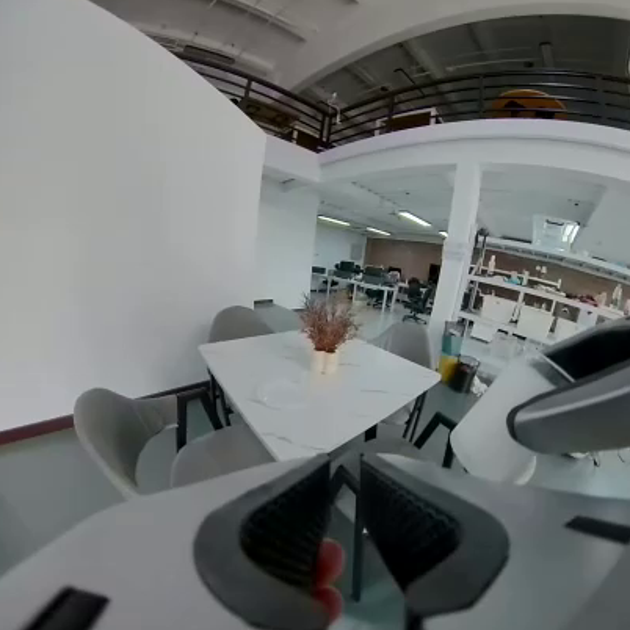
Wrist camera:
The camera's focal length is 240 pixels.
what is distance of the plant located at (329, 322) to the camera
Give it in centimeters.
71.9 cm from the camera.

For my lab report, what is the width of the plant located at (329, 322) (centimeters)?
roughly 17.4 cm

